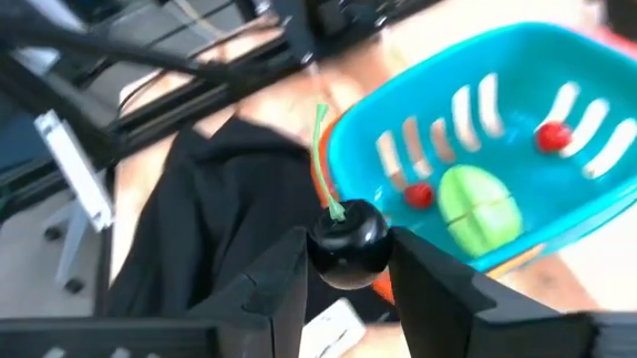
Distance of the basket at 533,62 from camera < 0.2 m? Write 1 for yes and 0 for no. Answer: 0
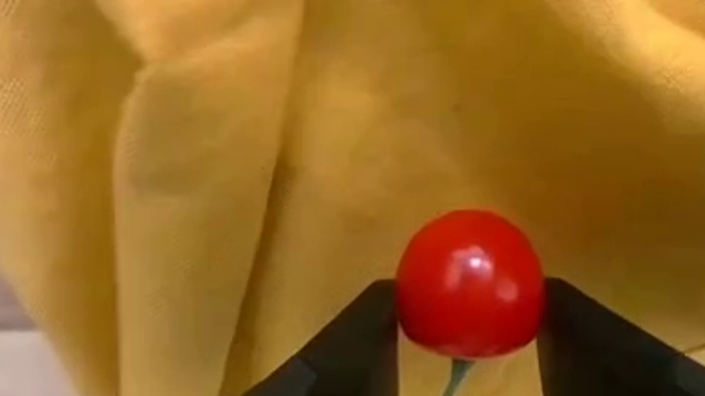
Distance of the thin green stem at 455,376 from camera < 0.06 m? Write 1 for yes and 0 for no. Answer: 0
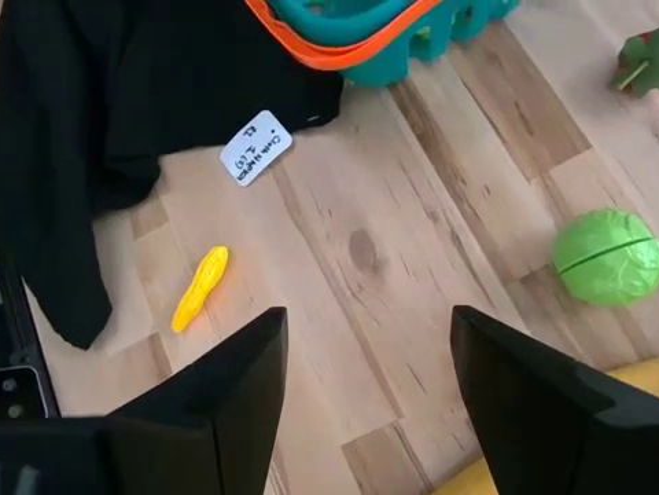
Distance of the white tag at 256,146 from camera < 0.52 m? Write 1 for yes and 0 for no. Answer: 1
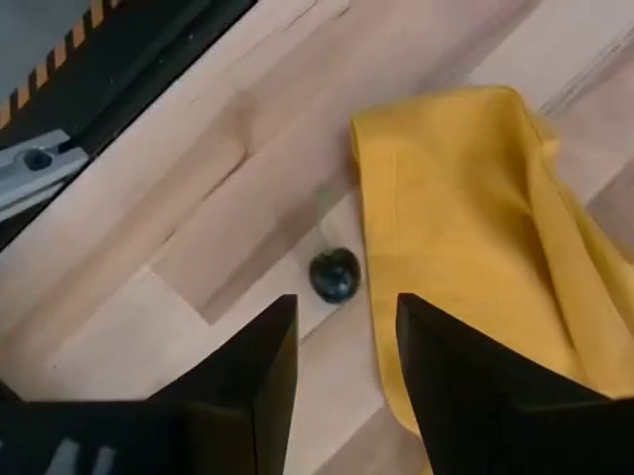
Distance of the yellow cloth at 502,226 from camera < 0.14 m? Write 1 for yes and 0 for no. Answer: 0
